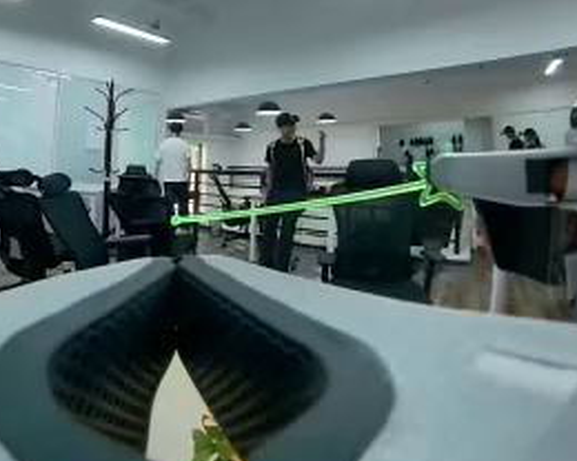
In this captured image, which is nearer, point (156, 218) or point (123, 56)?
point (156, 218)

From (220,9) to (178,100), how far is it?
181.3 cm

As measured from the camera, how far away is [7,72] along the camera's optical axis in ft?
9.930

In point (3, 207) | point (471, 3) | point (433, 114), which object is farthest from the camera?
point (433, 114)

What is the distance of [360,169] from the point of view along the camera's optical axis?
2153mm

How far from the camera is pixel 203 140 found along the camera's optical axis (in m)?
5.759

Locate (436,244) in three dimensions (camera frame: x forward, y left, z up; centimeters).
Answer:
(377.6, -154.8, -20.6)

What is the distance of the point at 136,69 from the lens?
485.3cm

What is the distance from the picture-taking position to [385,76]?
4.157 metres

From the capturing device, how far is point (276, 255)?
3.448 m

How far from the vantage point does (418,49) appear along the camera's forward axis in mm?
3898

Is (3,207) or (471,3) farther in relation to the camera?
(471,3)

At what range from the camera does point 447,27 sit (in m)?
3.677

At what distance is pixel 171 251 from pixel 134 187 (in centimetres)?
56.3

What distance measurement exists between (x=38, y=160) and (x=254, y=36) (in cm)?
383.3

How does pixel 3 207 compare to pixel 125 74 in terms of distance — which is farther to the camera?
pixel 125 74

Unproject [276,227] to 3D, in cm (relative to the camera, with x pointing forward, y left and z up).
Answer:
(344.0, 11.6, 3.0)

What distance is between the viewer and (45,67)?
3.470 meters

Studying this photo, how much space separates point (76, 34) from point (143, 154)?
238.4 centimetres

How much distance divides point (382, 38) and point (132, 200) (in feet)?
12.344

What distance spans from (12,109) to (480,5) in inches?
245.30

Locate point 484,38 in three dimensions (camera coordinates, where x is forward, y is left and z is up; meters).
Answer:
(3.552, -2.498, 2.011)

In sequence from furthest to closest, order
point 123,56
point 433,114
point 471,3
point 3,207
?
point 433,114 → point 123,56 → point 471,3 → point 3,207
